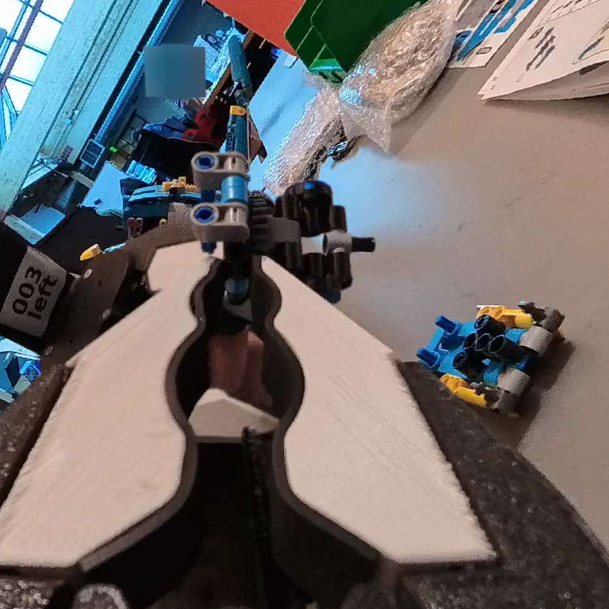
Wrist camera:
Q1. Where along the depth axis is the black gear at pixel (260,210), counting from the camera, in cm? A rough figure will do. Number only.
A1. 16

Q2. Report the depth value at the spot at (193,128). Measure in cm. A rough figure will do. Number only.
A2. 335

Q3. Which object, the spot at (452,47) or the spot at (372,305), has more distance to the camera?
A3. spot at (452,47)

Q4. Answer this for the image: the spot at (395,208) closer to the camera than the spot at (29,460)? True or false?
A4. false

Q5. Say the depth of the spot at (369,485). Measure in cm. A rough figure will do. Number only.
A5. 7

